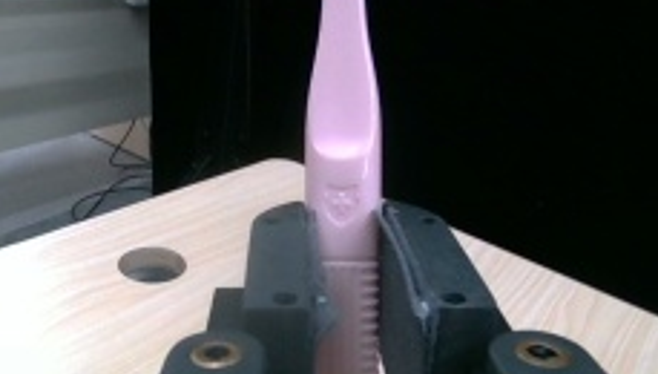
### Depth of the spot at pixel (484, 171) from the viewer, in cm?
111.8 cm.

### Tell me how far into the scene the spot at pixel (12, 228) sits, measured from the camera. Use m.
1.530 m.

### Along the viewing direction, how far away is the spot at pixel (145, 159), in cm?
204.7 cm.

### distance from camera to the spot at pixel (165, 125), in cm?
135.7 cm.

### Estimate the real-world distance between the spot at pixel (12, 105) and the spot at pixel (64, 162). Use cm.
51.0 cm.

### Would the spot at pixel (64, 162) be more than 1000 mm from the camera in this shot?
Yep.

